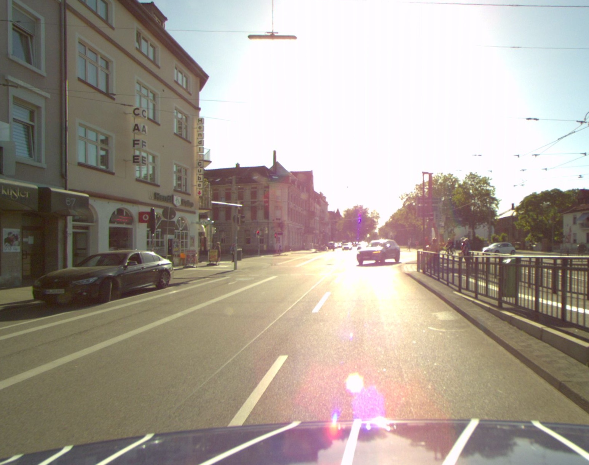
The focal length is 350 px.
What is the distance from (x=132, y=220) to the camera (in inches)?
837

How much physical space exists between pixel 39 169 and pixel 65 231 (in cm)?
264

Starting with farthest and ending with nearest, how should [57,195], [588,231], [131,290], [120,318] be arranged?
[588,231], [57,195], [131,290], [120,318]

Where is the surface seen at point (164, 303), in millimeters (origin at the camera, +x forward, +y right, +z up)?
(10889, -3603, -2097)

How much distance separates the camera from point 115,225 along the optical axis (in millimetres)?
22386

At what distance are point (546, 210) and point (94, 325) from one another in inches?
2985

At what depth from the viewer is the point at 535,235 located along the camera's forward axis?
217 feet

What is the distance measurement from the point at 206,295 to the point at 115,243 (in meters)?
12.3

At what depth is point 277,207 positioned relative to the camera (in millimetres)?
57770

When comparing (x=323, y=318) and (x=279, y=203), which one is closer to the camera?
(x=323, y=318)

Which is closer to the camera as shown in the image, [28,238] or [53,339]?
[53,339]

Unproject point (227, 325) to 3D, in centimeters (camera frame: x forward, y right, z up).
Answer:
(763, -131, -197)

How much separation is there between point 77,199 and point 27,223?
2.78 m

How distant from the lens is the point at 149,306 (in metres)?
10.6

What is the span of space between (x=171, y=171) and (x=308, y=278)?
44.0ft

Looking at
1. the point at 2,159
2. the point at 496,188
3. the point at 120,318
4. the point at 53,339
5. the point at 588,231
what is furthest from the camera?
the point at 496,188

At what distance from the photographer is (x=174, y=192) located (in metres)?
25.2

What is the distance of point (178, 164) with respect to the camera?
25.7 meters

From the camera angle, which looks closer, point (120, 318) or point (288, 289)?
point (120, 318)

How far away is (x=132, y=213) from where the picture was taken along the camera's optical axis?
69.2 feet

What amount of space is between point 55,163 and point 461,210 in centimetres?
7512

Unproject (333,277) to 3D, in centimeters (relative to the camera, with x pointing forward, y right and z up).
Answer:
(1585, 195, -212)

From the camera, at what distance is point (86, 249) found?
60.9ft
